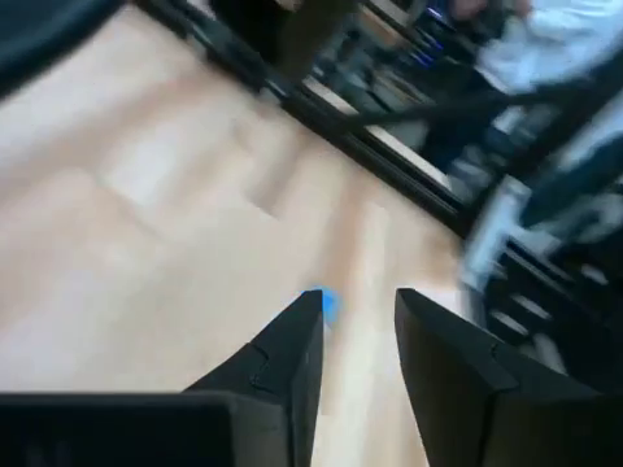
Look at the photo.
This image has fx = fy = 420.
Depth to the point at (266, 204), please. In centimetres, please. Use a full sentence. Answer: In this image, the depth of the point at (266, 204) is roughly 38.7 centimetres.
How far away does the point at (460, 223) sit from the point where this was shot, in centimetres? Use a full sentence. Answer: The distance between the lens and the point at (460, 223) is 58.0 centimetres.
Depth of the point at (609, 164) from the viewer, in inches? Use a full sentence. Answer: The camera is separated from the point at (609, 164) by 80.0 inches.
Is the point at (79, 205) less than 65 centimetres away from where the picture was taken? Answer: yep
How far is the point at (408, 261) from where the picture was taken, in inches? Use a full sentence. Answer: The range from the camera to the point at (408, 261) is 18.1 inches.
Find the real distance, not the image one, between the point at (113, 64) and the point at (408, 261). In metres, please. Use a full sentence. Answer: The estimated distance from the point at (408, 261) to the point at (113, 64) is 0.358 metres.
